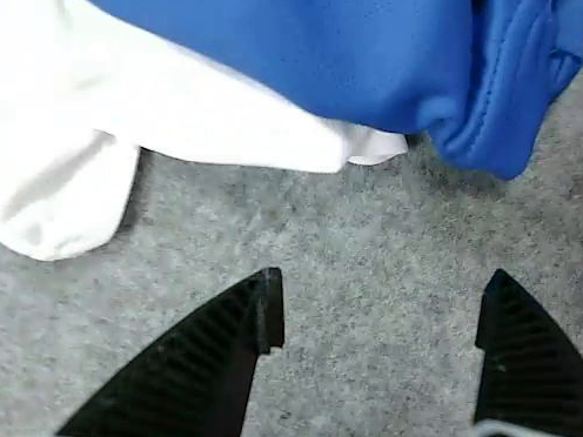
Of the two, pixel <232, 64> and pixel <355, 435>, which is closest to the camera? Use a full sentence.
Checking pixel <232, 64> against pixel <355, 435>, the one with less depth is pixel <232, 64>.
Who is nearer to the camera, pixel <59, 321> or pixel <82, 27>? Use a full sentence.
Out of pixel <59, 321> and pixel <82, 27>, closest to the camera is pixel <82, 27>.
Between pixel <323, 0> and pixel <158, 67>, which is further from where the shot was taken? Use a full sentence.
Of the pair pixel <158, 67> and pixel <323, 0>, the one farther out is pixel <158, 67>.
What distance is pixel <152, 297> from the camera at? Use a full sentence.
The camera's distance to pixel <152, 297> comes out to 0.203 meters.
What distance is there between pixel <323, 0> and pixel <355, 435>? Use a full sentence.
distance from pixel <323, 0> to pixel <355, 435> is roughly 0.171 meters
